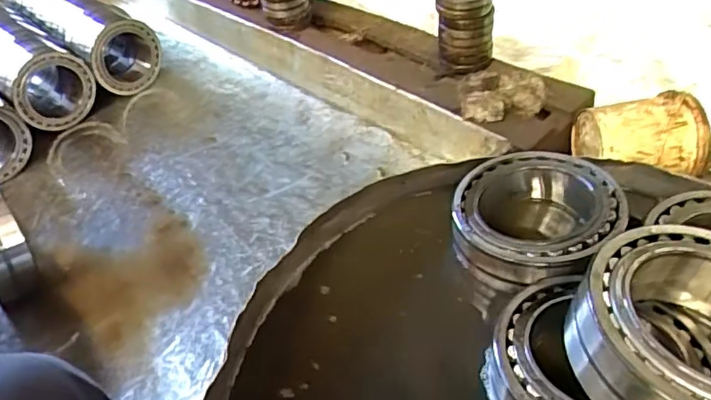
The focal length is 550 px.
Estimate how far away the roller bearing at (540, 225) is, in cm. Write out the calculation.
Edges: (451, 218), (628, 218)
Physical size: about 18.4 cm
Size in the image = 628 - 451 = 177 px
Distance = focal length * physical size / size in the image = 550 * 18.4 / 177 = 57.2 cm
